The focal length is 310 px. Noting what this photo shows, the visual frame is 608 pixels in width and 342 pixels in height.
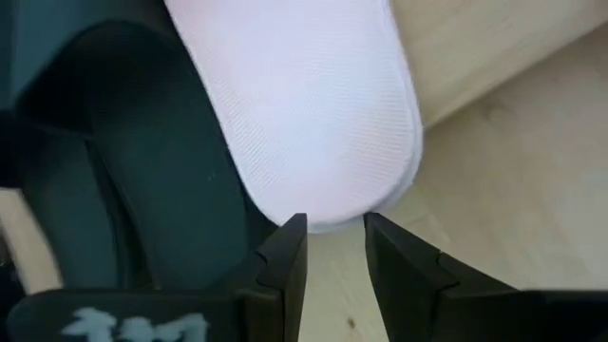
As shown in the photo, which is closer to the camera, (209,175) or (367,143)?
(367,143)

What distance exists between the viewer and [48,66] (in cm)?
14.0

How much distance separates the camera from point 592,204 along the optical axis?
0.14 metres

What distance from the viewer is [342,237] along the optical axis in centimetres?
19.6

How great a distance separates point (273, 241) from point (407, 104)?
0.07m

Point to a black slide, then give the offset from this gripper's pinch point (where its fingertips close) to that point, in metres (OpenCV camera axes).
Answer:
(143, 171), offset (-0.099, -0.019, 0.059)

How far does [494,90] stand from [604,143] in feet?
0.17

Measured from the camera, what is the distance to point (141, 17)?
5.33 inches

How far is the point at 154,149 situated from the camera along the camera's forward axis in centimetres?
16.5

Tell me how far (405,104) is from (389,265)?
5.6 centimetres

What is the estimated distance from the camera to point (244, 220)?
0.14 metres

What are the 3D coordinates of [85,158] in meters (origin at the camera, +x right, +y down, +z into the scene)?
(-0.129, -0.008, 0.179)

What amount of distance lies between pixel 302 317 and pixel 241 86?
162 millimetres

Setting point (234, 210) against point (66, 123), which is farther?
point (66, 123)

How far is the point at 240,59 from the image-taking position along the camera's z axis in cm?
13.2

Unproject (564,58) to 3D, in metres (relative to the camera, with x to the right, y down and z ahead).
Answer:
(0.122, -0.054, 0.142)

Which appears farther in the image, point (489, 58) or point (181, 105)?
point (181, 105)

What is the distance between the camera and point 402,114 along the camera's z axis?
0.348 ft
